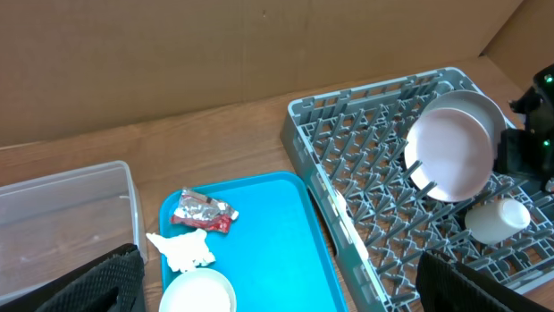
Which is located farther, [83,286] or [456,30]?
[456,30]

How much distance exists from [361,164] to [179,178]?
0.402m

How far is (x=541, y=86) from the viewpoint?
0.361m

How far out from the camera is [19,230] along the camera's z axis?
21.45 inches

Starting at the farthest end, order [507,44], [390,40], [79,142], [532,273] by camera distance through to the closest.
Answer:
[507,44] > [390,40] > [79,142] > [532,273]

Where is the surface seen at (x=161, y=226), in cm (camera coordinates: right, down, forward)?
(-22.2, 13.6, 55.8)

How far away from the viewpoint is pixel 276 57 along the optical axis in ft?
2.228

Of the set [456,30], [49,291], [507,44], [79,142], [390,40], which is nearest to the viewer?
[49,291]

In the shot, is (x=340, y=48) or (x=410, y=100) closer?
(x=340, y=48)

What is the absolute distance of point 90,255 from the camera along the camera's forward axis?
1.746ft

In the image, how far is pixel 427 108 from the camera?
63.8 centimetres

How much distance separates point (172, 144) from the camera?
67.9 cm

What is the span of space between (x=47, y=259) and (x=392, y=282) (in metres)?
0.634

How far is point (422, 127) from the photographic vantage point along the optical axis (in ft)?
2.094

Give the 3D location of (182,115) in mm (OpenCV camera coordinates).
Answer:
(-235, -100, 728)

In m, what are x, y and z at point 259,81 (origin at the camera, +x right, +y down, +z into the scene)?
(-0.043, -0.185, 0.727)

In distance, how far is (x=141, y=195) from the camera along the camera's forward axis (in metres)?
0.605

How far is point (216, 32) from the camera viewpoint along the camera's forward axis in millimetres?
578

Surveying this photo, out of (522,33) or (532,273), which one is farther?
(522,33)

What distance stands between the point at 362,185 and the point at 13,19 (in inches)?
27.19

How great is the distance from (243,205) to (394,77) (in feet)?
1.991

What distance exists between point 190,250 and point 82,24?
0.430 metres

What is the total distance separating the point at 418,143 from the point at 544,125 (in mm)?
267
